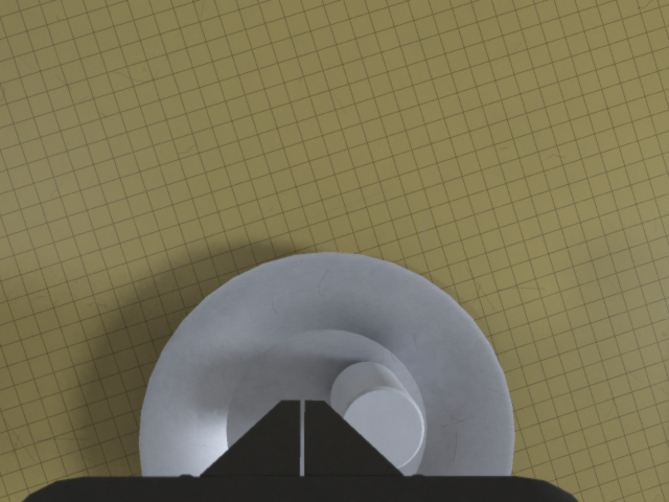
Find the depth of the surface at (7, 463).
9.3 in
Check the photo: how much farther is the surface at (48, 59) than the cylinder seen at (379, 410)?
1.3 in
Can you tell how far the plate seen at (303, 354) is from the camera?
9.6 in
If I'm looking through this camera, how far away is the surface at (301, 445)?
9.6 in
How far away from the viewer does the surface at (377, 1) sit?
9.7 in
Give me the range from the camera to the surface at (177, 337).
8.9 in
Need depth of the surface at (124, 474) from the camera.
9.5 in
